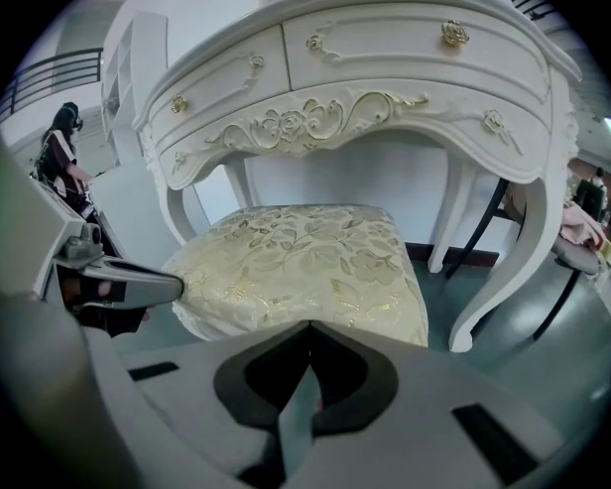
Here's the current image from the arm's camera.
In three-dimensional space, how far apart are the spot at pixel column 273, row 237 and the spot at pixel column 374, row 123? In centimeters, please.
18.3 cm

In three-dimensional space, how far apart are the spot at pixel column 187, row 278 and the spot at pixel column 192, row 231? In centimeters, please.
42.2 cm

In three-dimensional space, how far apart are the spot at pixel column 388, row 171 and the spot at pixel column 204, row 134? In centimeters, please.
61.7 cm

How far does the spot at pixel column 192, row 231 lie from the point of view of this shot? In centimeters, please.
46.3 cm

